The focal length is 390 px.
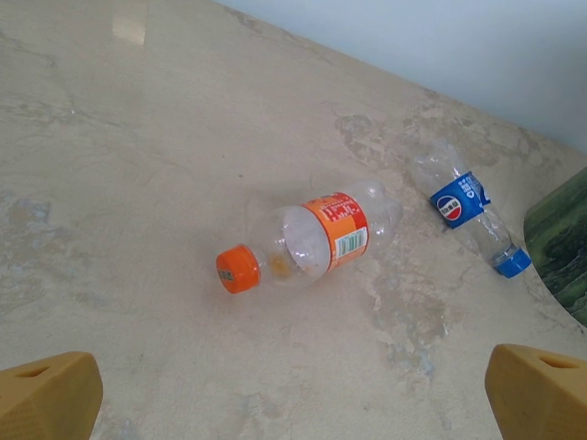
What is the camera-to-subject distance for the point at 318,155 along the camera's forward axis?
0.41 m

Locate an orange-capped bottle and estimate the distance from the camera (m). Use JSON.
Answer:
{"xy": [310, 237], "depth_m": 0.279}

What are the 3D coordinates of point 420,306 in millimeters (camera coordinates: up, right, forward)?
(-79, 115, 352)

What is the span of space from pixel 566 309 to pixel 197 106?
44.6 centimetres

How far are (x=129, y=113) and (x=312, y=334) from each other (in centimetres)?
25.0

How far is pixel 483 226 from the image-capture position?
39.5cm

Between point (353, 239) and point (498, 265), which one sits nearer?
point (353, 239)

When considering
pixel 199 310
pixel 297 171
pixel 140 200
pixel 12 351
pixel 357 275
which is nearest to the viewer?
pixel 12 351

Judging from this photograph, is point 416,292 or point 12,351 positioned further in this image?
point 416,292

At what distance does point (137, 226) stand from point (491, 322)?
0.33 m

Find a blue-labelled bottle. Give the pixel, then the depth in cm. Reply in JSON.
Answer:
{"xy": [464, 212], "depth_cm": 39.0}

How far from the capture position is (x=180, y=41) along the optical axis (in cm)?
42.3

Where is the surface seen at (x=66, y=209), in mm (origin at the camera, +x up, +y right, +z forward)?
(8, -166, 280)

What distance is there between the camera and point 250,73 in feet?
1.44

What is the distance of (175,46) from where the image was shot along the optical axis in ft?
1.37

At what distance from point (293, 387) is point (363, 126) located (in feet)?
1.01

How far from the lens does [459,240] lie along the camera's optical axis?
41.5 cm

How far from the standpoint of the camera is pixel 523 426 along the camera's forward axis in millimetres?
80

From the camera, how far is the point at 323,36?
1.776 ft
